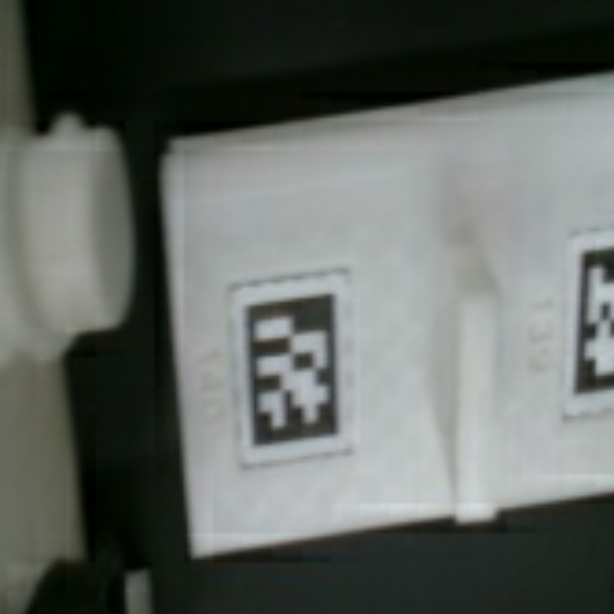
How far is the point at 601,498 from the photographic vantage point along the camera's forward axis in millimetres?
151

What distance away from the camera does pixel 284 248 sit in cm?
12.6

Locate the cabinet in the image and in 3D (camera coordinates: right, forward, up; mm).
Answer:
(435, 200), at (28, 123, 13)

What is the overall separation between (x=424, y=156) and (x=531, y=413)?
43 mm

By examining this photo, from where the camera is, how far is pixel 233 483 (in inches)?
5.37

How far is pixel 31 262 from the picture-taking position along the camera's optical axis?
97 millimetres

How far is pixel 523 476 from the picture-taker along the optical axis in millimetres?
136

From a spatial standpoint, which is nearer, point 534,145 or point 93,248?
point 93,248

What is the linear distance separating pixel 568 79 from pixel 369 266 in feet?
0.169

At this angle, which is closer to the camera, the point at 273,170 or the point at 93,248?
the point at 93,248

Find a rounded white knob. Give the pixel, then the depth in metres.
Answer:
[49, 237], 0.097 metres

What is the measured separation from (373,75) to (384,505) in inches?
2.23

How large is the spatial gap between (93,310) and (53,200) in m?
0.012

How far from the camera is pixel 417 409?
133mm

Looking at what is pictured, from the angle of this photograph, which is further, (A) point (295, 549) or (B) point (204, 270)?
(A) point (295, 549)

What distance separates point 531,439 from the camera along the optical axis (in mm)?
134

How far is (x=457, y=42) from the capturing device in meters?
0.128

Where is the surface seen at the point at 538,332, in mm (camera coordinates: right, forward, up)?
(52, 129, -3)

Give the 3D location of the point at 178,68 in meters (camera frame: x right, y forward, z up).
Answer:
(-0.028, 0.129, 0.030)
